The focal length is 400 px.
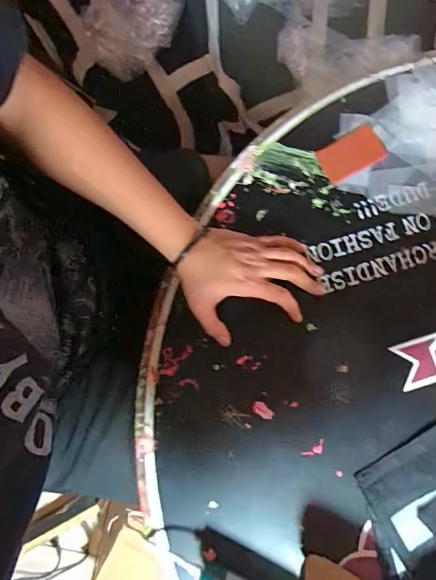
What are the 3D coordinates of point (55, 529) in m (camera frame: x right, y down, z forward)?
(-0.352, 0.526, 0.950)

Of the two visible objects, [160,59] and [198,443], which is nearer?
[198,443]

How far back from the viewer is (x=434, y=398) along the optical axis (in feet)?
1.52

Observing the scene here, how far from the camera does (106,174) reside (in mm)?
435

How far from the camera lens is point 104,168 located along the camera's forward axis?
0.43 m

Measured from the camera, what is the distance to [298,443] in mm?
471

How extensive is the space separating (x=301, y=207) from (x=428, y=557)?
1.389 feet

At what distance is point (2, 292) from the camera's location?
13.34 inches

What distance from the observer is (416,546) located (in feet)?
1.40

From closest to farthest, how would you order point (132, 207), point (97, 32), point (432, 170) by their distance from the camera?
point (132, 207) → point (432, 170) → point (97, 32)

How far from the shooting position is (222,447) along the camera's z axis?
0.48m

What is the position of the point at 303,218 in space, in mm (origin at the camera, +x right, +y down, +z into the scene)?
(114, -95, 521)

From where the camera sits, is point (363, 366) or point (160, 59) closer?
point (363, 366)

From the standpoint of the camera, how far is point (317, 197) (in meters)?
0.53

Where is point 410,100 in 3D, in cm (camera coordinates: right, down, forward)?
(27.7, -27.4, 54.8)

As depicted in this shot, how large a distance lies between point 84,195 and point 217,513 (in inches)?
15.04

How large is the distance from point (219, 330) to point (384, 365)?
0.671ft

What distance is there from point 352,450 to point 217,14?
92.0cm

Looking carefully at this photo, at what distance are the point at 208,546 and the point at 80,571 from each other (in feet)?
2.21

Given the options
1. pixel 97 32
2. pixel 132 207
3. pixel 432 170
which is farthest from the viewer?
pixel 97 32

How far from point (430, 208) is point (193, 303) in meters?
0.33

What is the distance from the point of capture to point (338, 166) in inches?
20.63
